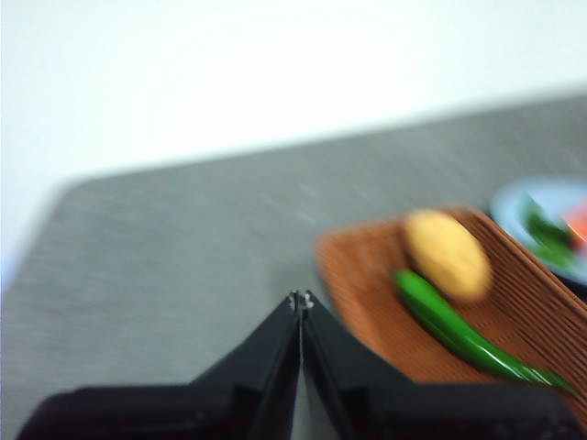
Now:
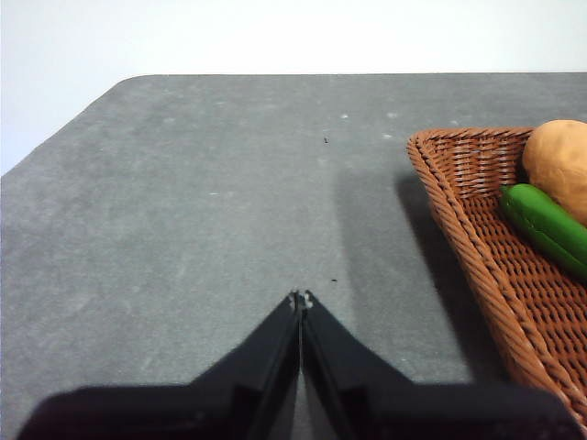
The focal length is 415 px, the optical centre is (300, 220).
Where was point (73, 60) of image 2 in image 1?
[12, 184]
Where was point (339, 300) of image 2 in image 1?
hidden
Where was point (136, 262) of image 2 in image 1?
hidden
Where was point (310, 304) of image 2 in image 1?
on the gripper
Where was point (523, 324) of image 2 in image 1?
hidden
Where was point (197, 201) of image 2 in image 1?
[154, 323]
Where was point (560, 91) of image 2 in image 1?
[446, 138]
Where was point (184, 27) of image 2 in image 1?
[112, 137]
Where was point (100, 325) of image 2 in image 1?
out of view
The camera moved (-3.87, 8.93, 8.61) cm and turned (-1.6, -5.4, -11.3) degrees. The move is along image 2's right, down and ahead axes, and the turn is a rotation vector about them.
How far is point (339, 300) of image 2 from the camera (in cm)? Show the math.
In image 1: hidden, so can't triangulate
Depth ≈ 28.7 cm
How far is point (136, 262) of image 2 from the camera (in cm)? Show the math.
In image 1: hidden, so can't triangulate
Depth ≈ 31.8 cm
